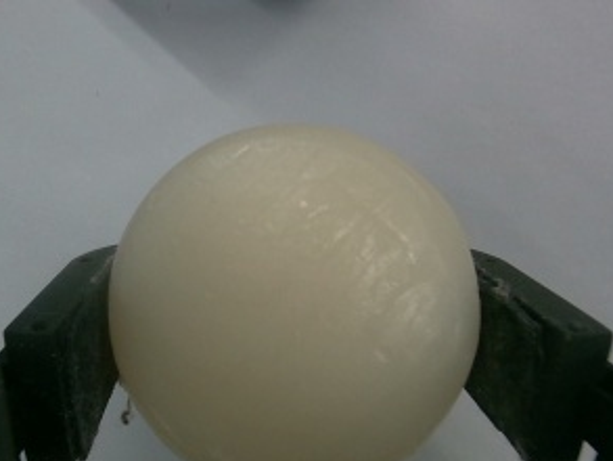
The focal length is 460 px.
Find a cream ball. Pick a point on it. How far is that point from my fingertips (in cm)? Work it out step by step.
Where the fingertips would meet: at (281, 286), depth: about 11.2 cm
Cream ball: at (293, 315), depth: about 7.2 cm
Ahead = object depth - fingertip depth = 7.2 - 11.2 = -4.0 cm
Right of the fingertips: about -0.1 cm
Down from the fingertips: about 0.2 cm
Distance = sqrt(ahead^2 + right^2 + down^2) = sqrt((-4.0)^2 + (-0.1)^2 + 0.2^2) = 4.0 cm
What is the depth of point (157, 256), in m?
0.078
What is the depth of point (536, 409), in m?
0.071
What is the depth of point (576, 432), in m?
0.071
